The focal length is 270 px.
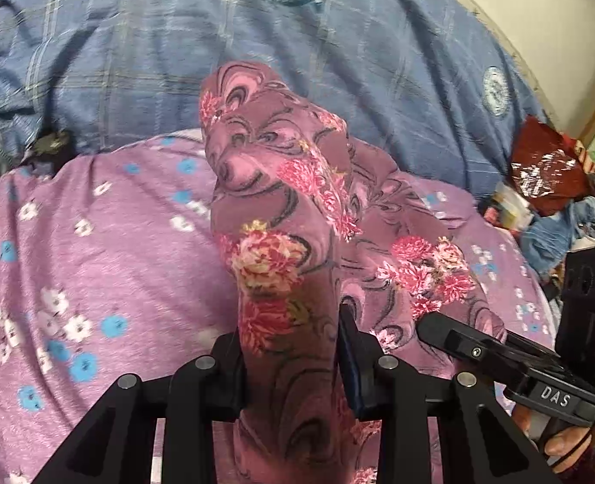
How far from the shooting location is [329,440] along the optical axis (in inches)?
3.01

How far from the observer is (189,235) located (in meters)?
0.234

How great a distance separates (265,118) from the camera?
0.111 meters

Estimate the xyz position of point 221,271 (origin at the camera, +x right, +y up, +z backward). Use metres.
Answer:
(-0.064, -0.025, -0.219)

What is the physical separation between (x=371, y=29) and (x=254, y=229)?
1.331 feet

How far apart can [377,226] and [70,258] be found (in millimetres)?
252

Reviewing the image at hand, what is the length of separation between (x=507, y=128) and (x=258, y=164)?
2.481 feet

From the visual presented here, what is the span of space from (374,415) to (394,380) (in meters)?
0.012

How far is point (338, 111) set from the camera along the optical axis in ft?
1.187

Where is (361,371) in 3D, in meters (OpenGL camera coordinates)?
(0.020, -0.040, -0.074)

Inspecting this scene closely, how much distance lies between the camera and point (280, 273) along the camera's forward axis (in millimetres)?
82

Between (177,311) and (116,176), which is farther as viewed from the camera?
(116,176)

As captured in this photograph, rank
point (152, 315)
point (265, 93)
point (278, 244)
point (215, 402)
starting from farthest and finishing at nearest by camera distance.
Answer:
point (152, 315), point (265, 93), point (278, 244), point (215, 402)

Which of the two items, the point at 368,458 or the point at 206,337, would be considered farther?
the point at 206,337

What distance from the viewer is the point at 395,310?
0.134 meters

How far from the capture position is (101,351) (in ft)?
0.468

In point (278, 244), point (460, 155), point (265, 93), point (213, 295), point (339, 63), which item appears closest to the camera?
point (278, 244)

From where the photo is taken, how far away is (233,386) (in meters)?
0.069

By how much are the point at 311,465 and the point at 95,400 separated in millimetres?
154

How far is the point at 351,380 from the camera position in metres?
0.074

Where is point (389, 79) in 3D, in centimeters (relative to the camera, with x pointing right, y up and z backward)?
(14.9, 26.2, -35.2)

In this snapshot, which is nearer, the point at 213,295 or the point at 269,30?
the point at 213,295
